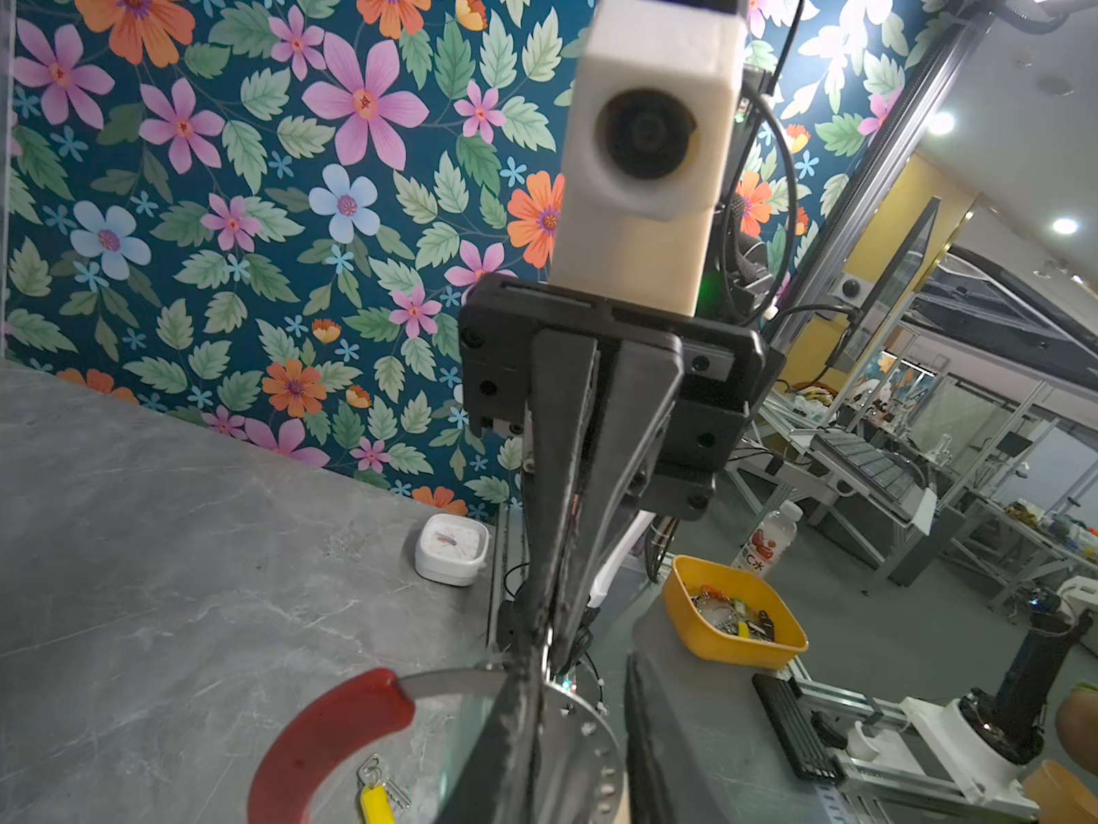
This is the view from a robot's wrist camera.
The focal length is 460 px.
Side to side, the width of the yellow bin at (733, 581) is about 25.9 cm.
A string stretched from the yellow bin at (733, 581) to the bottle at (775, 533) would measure 13.4 cm.
